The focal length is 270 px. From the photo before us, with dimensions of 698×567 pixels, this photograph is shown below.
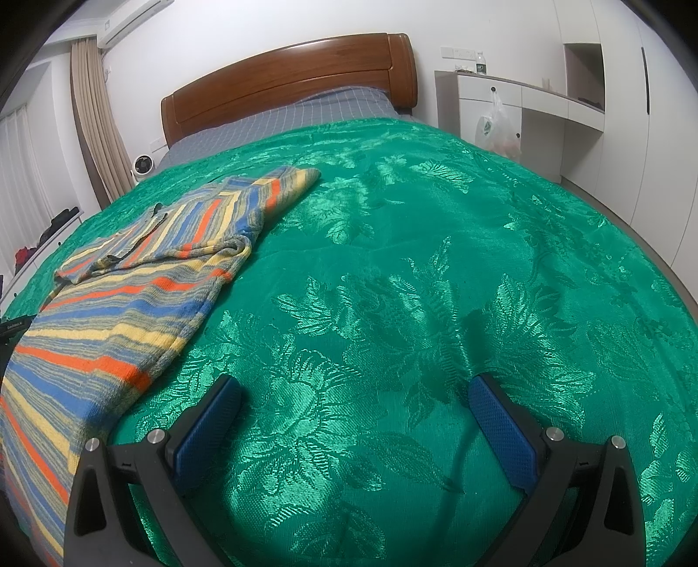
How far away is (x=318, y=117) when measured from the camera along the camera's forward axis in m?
1.112

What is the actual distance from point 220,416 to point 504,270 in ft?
0.485

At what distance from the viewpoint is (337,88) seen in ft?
4.093

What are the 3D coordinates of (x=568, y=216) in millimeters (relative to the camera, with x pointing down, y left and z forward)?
(-68, -178, 163)

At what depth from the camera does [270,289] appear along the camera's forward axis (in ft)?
0.472

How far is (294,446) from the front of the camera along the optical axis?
8.1cm

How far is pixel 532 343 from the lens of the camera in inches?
3.75

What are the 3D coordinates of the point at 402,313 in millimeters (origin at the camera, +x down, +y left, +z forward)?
(7, -22, 120)

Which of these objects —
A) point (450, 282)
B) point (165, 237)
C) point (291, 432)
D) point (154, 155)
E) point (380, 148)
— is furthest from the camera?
point (154, 155)

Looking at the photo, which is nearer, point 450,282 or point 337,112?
point 450,282

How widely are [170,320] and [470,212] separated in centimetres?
20.7

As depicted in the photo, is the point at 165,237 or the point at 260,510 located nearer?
the point at 260,510

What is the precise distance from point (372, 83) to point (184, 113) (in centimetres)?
136.6

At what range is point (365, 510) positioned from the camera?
0.062 meters

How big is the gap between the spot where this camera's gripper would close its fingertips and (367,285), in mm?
44

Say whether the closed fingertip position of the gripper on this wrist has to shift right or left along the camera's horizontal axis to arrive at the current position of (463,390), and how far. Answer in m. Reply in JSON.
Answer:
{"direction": "right", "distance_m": 0.040}

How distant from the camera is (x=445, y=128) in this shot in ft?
4.739

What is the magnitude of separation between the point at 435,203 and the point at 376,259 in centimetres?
8.2

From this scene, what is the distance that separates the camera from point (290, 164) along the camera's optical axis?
378mm

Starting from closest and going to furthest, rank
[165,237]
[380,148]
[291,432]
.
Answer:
[291,432] < [165,237] < [380,148]

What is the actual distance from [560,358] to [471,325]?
0.045 m

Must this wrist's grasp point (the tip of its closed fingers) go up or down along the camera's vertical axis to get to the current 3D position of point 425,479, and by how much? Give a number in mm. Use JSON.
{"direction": "down", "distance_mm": 19}

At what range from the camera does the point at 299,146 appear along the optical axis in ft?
1.667

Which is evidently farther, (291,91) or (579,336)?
(291,91)

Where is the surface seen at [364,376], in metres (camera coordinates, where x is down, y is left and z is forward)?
(0.029, -0.004, 0.099)

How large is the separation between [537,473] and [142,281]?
0.838 ft

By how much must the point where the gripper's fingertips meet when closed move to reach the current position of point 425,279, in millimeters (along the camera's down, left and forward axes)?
(-46, -36, 5)
